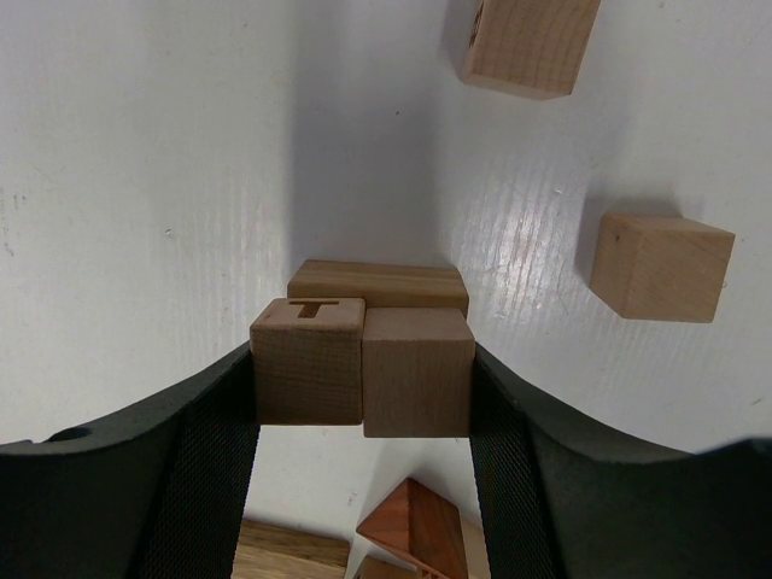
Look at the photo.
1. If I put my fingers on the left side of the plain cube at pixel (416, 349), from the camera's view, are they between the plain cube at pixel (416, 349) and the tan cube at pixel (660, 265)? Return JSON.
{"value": "no"}
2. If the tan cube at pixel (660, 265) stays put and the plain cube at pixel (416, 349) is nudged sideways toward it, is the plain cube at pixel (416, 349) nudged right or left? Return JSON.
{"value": "right"}
